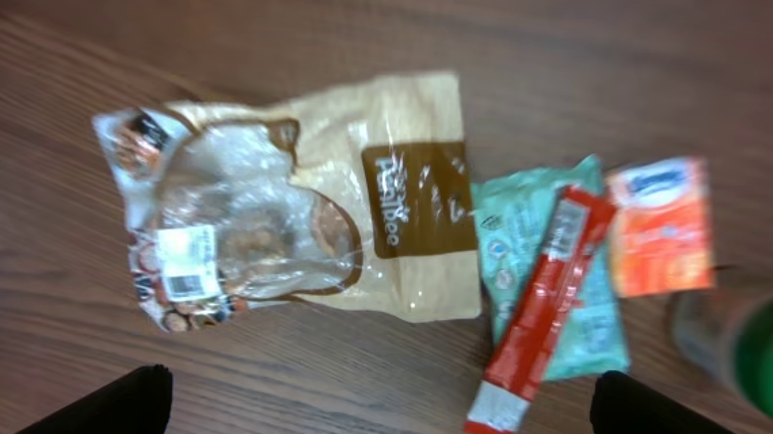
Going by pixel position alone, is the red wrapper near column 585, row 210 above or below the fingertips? above
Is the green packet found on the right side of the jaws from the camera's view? yep
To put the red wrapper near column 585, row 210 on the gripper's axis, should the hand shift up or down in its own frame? down
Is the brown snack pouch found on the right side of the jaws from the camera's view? nope
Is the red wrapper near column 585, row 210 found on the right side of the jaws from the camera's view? yep
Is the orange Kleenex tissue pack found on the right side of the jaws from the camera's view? yep
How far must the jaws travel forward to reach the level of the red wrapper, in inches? 6.3 in
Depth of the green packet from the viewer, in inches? 10.4 in
